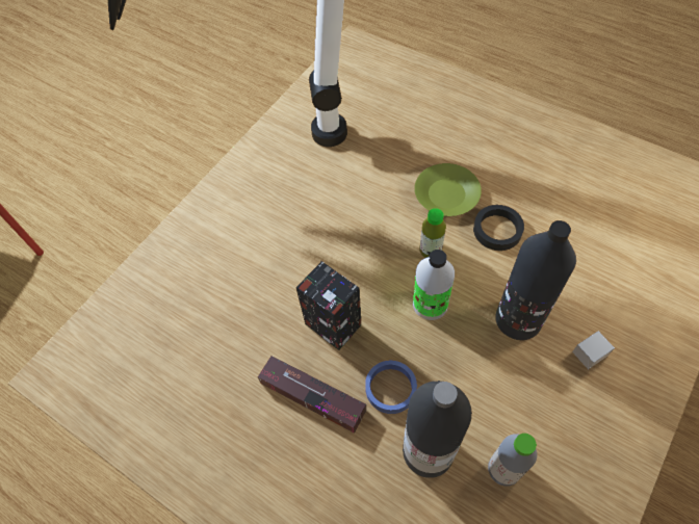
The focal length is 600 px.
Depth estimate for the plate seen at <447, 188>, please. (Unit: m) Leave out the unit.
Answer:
1.32
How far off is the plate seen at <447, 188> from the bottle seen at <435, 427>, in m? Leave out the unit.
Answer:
0.65
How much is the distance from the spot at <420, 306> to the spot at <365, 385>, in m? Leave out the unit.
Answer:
0.18
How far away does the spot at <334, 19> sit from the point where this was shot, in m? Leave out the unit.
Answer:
1.13
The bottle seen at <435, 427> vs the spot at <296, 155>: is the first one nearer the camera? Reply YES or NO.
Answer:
YES
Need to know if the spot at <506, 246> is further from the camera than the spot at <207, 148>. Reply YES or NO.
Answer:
NO
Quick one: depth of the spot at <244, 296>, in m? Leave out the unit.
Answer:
1.21
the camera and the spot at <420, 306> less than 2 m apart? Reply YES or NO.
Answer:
YES
